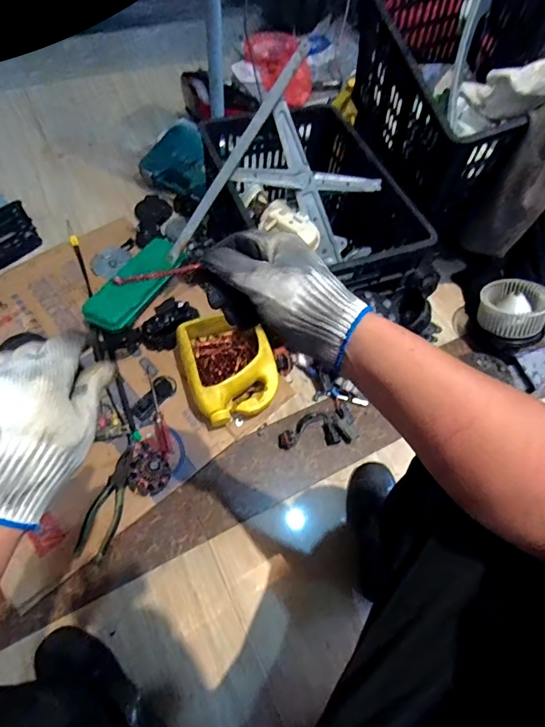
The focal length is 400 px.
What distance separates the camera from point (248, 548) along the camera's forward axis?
0.74 meters

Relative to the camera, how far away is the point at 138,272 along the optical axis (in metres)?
0.97

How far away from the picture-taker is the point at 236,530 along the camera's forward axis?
2.482ft

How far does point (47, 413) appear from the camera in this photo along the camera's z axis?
26.8cm

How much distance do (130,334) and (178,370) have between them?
131mm

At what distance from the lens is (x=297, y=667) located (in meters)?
0.66

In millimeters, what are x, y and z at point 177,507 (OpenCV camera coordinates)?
(-180, 272, 767)

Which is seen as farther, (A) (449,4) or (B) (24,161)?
(B) (24,161)

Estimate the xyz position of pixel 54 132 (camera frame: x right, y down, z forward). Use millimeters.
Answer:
(-707, -749, 1314)

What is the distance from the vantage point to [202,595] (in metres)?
0.70

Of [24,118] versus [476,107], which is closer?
[476,107]

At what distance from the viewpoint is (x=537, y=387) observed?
0.87 metres

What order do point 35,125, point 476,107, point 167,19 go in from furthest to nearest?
point 167,19 > point 35,125 > point 476,107

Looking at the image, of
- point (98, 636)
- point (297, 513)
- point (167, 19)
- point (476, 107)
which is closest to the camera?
point (98, 636)

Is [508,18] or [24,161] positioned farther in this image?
[24,161]

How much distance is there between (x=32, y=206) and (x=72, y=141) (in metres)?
0.32

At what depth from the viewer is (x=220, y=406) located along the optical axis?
0.78 metres

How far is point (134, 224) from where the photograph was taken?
1.11 meters

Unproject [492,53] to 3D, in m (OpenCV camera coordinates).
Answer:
(0.523, -0.738, 0.963)

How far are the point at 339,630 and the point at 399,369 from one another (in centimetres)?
59.9

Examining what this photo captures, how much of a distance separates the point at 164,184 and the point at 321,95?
571mm

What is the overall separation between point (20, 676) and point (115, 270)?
0.82 metres

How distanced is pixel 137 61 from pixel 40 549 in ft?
5.59
